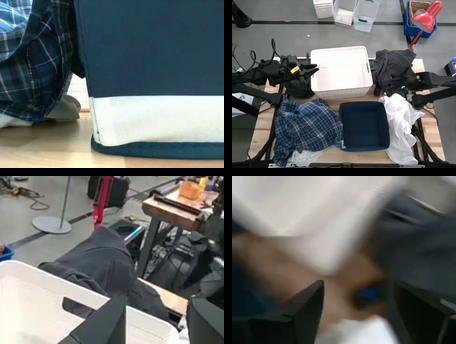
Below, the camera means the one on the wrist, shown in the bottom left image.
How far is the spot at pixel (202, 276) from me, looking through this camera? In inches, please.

Approximately 21.7 in.

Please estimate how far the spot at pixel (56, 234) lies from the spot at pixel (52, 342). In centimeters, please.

Approximately 255.5 cm.

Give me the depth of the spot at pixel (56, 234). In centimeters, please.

Approximately 297.3 cm.

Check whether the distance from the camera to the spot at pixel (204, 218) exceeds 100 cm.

Yes.

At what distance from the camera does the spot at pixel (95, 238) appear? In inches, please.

Approximately 30.3 in.

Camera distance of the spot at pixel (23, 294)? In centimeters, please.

Approximately 48.0 cm.

